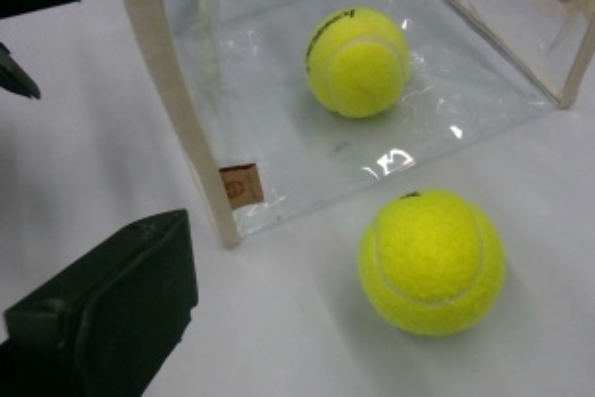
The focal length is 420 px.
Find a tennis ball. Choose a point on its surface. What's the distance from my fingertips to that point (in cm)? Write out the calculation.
Where the fingertips would meet: pixel (394, 232), depth ≈ 11.2 cm
Tennis ball: pixel (432, 249), depth ≈ 16.6 cm
Forward = object depth - fingertip depth = 16.6 - 11.2 = 5.4 cm
Right of the fingertips ≈ 1.9 cm
Down from the fingertips ≈ 1.1 cm
Straight-line distance = √(forward² + right² + down²) = √(5.4² + 1.9² + 1.1²) = 5.8 cm
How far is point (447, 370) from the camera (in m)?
0.20
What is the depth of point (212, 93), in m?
0.30
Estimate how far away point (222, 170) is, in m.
0.20
